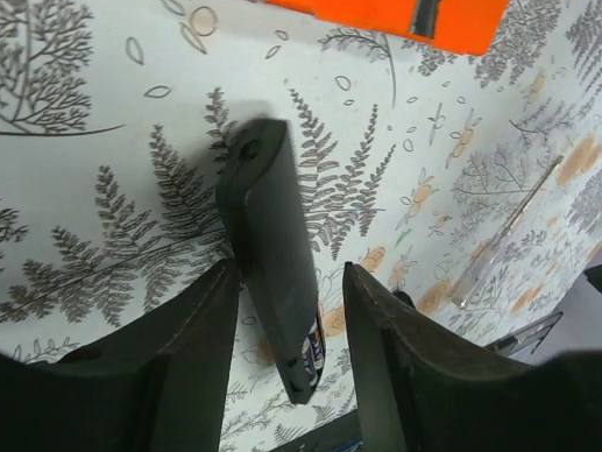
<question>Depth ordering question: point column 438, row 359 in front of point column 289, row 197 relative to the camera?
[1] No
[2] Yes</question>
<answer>2</answer>
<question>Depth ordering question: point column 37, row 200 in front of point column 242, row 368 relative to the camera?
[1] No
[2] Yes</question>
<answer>2</answer>
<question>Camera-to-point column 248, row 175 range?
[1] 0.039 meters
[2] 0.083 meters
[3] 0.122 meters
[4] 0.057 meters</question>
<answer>3</answer>
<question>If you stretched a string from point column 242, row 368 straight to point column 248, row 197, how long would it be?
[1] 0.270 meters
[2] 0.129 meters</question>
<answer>2</answer>
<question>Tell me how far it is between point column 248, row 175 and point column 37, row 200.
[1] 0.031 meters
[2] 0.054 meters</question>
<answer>2</answer>
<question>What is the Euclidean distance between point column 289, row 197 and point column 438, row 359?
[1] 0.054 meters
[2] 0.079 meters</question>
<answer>2</answer>
